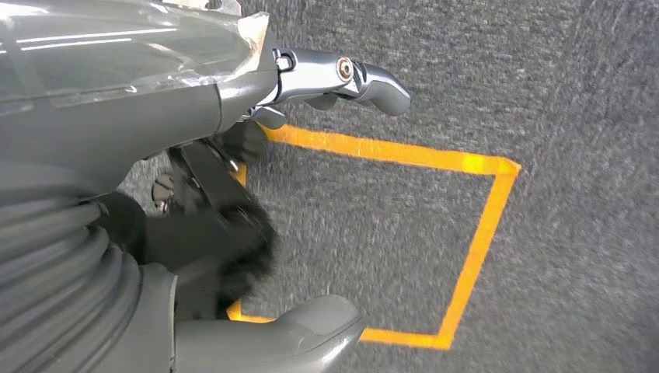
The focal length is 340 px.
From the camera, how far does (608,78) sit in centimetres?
18.8

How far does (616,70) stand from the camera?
18.6 centimetres

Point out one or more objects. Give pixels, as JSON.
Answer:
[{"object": "yellow tape square", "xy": [471, 259]}]

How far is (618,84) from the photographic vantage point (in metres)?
0.189
